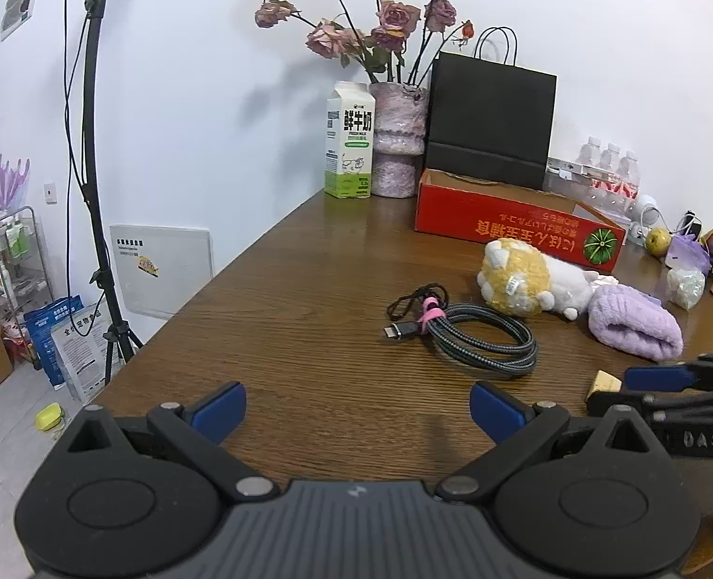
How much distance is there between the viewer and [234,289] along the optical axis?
0.302 meters

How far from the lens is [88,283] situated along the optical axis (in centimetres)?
107.3

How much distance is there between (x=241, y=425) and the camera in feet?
0.552

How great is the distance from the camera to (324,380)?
0.678ft

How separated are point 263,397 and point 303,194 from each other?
71.6 cm

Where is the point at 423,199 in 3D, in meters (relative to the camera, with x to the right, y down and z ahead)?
(0.092, -0.124, 0.465)

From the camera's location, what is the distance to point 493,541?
4.2 centimetres

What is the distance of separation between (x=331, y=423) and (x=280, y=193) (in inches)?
29.81

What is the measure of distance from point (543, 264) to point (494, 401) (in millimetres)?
185

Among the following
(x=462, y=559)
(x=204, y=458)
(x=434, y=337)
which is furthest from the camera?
(x=434, y=337)

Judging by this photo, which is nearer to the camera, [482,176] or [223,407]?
[223,407]

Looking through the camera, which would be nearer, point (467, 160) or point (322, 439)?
point (322, 439)

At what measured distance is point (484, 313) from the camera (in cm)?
27.1

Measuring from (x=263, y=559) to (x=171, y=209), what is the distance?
1047 millimetres

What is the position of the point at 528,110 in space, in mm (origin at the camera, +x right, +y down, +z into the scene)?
(338, -357, 570)

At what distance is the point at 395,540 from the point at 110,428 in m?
0.074

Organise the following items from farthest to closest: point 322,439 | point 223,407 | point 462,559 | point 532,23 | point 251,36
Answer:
point 251,36
point 532,23
point 322,439
point 223,407
point 462,559

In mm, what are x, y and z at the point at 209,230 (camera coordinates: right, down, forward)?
(-410, -166, 916)

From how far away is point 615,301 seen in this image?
246 mm

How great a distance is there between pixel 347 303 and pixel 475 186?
0.476 metres

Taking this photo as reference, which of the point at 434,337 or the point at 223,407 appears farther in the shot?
the point at 434,337

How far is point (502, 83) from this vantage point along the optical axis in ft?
1.848

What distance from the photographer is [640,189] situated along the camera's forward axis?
671 mm
